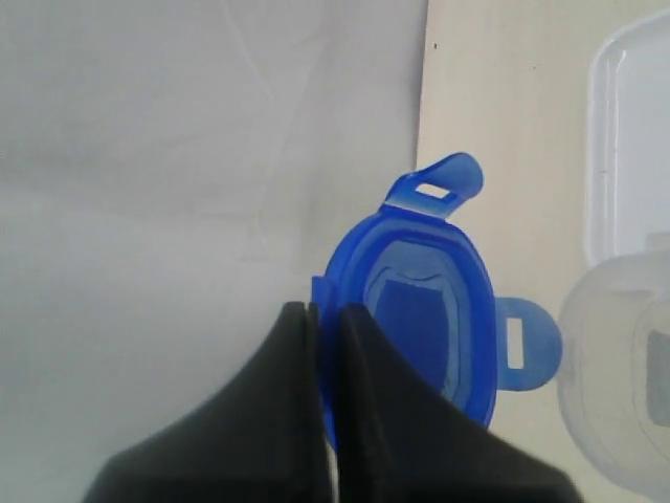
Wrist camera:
From the viewpoint of this photo, the surface at (613, 51) is 395mm away.
The surface at (353, 140) sits 571mm from the camera.
Of the surface at (490, 274) and the surface at (303, 336), the more distant from the viewpoint is the surface at (490, 274).
